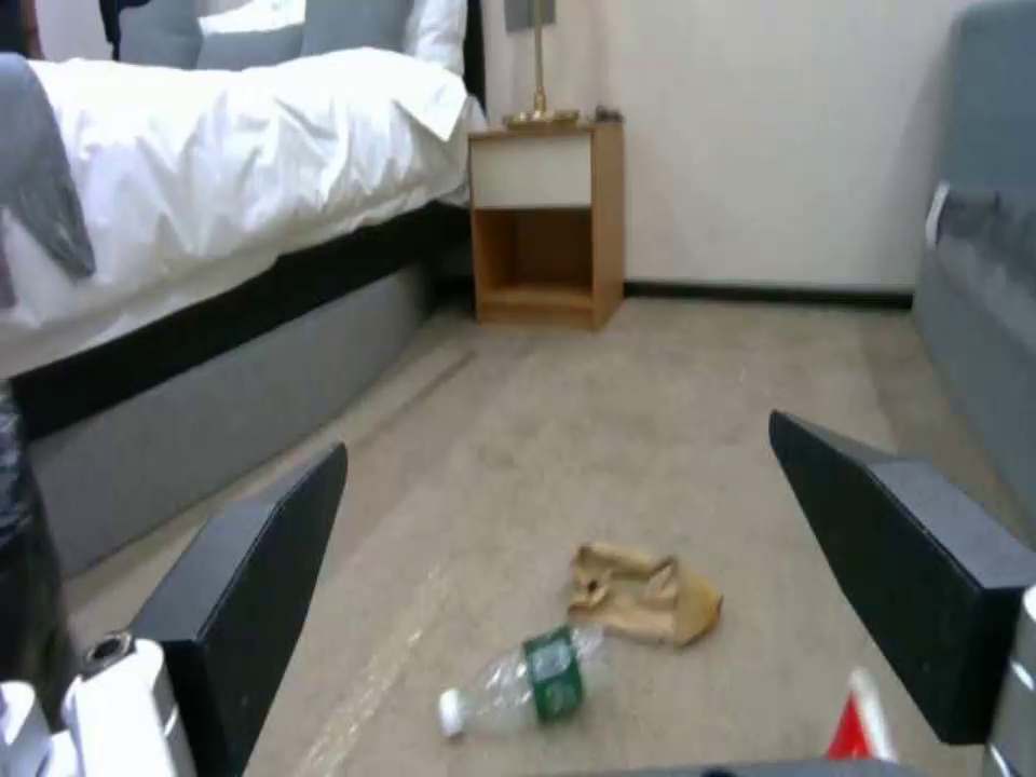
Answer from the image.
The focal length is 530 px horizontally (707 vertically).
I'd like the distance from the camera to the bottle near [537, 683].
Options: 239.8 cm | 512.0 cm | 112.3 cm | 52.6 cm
52.6 cm
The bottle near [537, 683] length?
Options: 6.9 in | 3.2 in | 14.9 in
6.9 in
